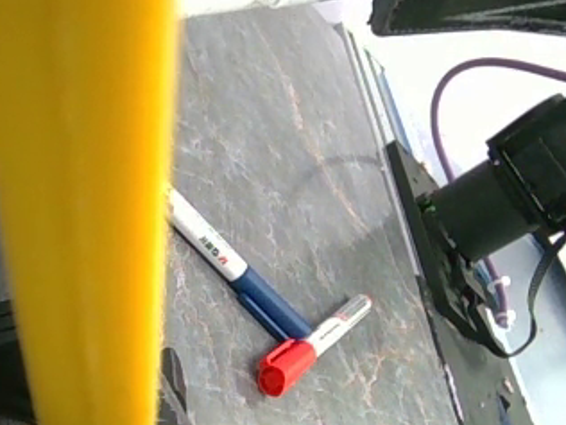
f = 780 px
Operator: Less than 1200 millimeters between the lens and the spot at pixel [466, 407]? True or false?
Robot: true
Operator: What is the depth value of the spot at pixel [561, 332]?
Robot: 837 millimeters
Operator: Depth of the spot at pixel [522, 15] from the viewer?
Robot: 169 millimeters
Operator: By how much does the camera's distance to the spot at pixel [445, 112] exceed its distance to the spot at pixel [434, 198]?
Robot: 316 millimeters
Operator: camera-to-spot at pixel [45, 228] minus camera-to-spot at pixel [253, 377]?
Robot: -255 millimeters
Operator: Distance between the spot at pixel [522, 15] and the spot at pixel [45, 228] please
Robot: 145 millimeters
